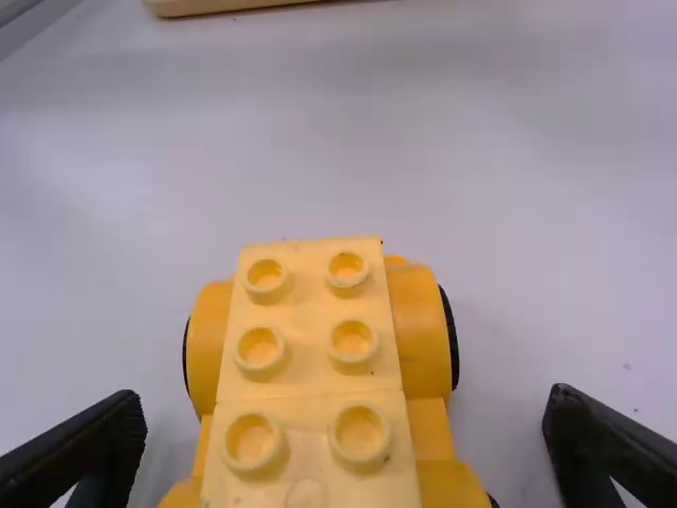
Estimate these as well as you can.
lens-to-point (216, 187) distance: 17.2 centimetres
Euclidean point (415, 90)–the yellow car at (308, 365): 18.1 centimetres
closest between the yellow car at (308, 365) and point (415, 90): the yellow car at (308, 365)
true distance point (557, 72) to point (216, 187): 18.1 centimetres
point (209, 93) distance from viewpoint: 23.0 centimetres
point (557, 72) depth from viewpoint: 21.1 centimetres
